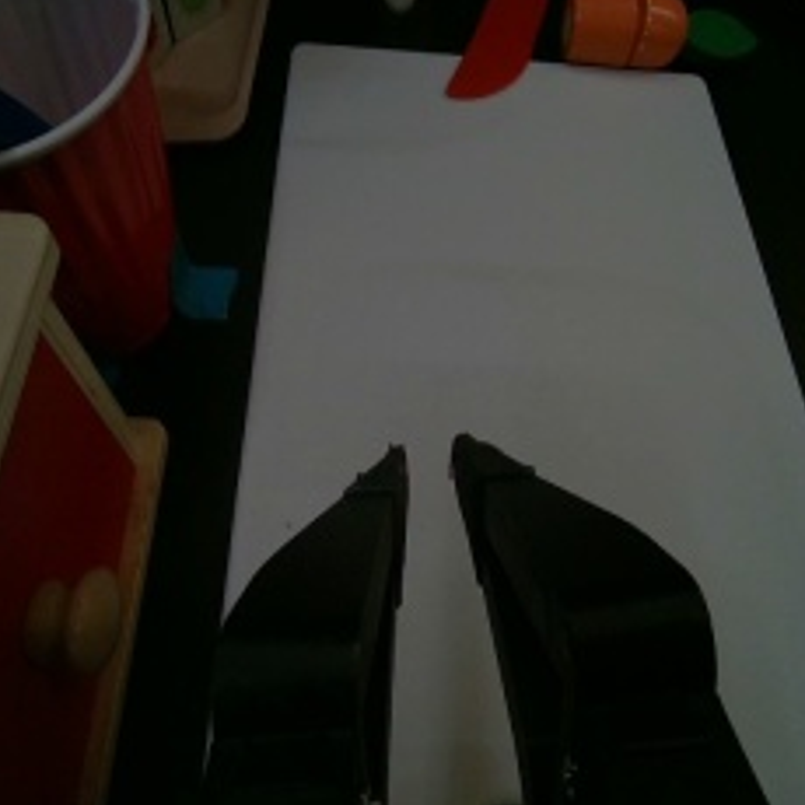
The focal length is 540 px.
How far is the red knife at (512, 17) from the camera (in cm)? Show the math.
Actual size ~ 3.8 cm
Opposite edges: (483, 6), (542, 30)
Size in the image = sqrt((542 - 483)**2 + (30 - 6)**2) = 64 px
Depth = focal length * actual size / size in the image = 540 * 3.8 / 64 = 32.1 cm
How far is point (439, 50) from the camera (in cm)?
31.7
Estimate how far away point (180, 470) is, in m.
0.216
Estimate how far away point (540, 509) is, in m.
0.098
